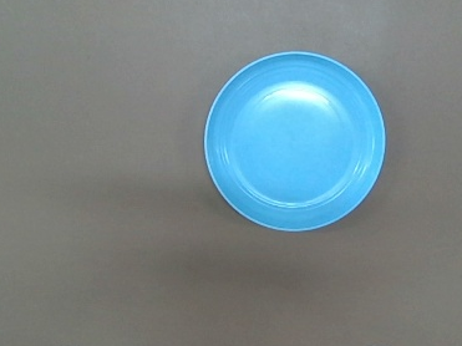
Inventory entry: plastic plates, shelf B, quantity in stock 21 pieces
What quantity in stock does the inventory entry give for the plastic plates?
21 pieces
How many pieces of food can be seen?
None
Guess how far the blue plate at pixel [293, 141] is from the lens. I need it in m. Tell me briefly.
0.543m.
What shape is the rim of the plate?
Round
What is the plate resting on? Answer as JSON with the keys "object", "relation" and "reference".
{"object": "plate", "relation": "on", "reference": "plain grey surface"}
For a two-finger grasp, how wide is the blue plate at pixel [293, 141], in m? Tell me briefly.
Best guess: 0.198m.
